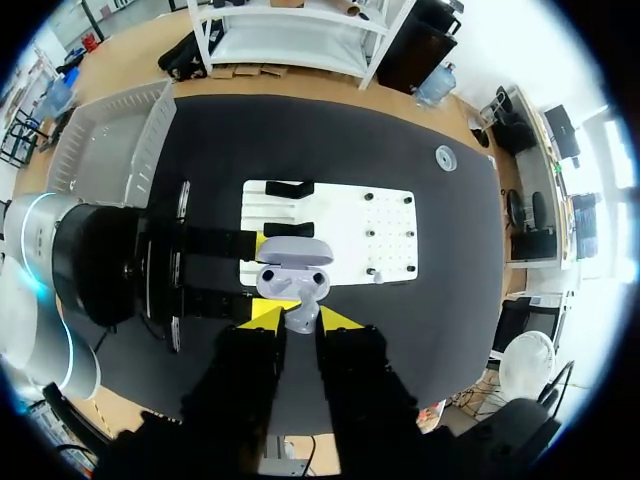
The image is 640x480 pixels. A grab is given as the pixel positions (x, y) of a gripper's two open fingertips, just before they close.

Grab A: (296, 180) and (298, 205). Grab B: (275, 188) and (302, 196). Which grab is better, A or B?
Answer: A

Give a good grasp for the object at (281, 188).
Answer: [[288, 179], [288, 206]]

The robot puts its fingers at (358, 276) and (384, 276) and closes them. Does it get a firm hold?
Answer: Yes

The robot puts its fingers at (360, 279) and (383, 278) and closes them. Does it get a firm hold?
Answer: Yes

